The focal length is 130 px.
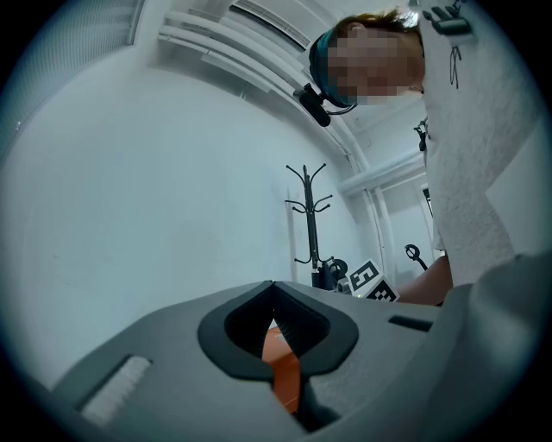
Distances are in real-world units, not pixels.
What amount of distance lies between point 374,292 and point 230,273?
63.2cm

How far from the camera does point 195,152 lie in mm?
673

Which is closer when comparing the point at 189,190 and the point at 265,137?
the point at 189,190

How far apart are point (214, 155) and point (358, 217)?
2.143m

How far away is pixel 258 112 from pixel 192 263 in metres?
1.522

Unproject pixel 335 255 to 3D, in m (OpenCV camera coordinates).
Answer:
(0.620, 0.378, 1.260)

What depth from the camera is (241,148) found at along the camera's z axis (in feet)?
2.946

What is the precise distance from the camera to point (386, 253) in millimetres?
1365

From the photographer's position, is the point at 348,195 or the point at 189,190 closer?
the point at 189,190

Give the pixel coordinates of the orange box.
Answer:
(285, 376)

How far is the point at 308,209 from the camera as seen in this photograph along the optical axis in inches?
33.53

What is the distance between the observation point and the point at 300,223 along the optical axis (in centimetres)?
106.0

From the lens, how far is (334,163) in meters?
2.052

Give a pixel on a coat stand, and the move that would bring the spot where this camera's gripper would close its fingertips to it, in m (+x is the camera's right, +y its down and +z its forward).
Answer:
(310, 215), offset (0.220, -0.076, 0.732)

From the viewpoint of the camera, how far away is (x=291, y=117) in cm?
163.9

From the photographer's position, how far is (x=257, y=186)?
0.893 m

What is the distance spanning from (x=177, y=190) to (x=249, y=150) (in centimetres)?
62.0

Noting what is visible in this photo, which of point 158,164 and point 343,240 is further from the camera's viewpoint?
point 343,240

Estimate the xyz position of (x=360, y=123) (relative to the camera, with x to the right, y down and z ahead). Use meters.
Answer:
(1.564, -1.758, 1.839)
